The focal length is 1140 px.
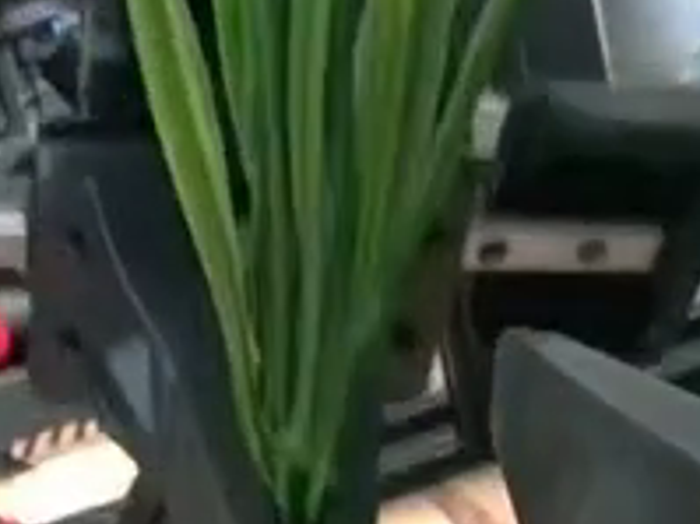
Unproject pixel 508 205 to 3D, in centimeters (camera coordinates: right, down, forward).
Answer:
(2.9, -1.1, 22.9)

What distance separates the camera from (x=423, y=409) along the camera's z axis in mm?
730

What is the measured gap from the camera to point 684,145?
22.3cm

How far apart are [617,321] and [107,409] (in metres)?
0.106

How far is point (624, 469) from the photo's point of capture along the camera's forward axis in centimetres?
9.1

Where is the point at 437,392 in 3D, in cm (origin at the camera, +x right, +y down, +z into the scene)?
(5.0, 8.0, 74.3)

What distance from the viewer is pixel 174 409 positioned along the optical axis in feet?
0.548

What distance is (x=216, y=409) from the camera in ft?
0.525

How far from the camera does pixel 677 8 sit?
3861 millimetres

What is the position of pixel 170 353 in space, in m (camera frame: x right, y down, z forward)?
(-0.026, 0.013, 0.166)

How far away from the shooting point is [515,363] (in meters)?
0.110

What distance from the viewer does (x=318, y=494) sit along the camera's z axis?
153 millimetres

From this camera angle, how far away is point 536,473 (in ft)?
0.346
